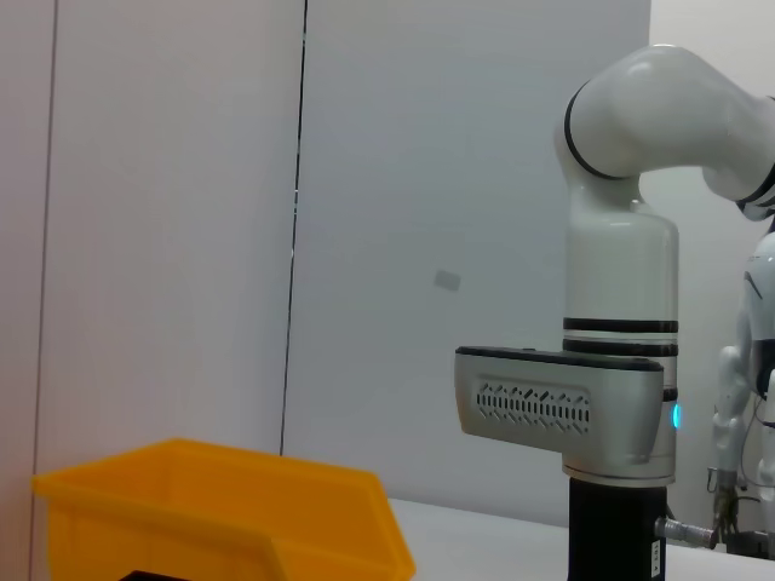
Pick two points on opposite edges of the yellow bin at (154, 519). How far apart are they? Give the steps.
Real span ≈ 22.3 cm
Opposite edges: (49, 510), (390, 510)
Span in the image = 390 − 49 = 341 px
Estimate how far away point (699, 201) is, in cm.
239.9
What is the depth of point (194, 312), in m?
0.710
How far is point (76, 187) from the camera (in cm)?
55.4
